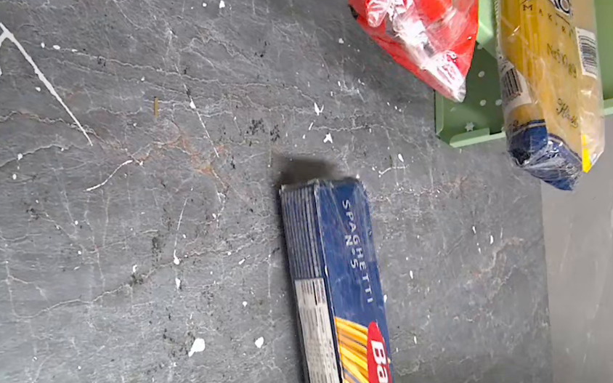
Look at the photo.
620 mm — is the point at (153, 226) closer than that to the camera?
[1] Yes [2] No
Answer: 1
Please determine how far apart the point at (428, 22) and the point at (222, 255) are.
[1] 701 mm [2] 171 mm [3] 347 mm [4] 85 mm
Answer: 2
Which of these two is further from the camera: the point at (293, 309), the point at (524, 359)?
[1] the point at (293, 309) [2] the point at (524, 359)
Answer: 2
